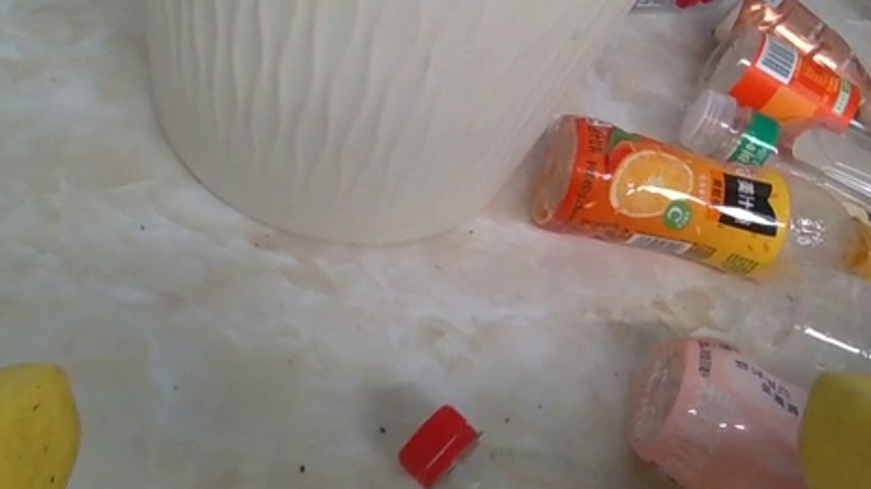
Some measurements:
To line up with the bin near (371, 19), the gripper must shift left.
Ignoring sideways offset, the bin near (371, 19) is ahead of the fingertips along the gripper's pointing direction by 0.170 m.
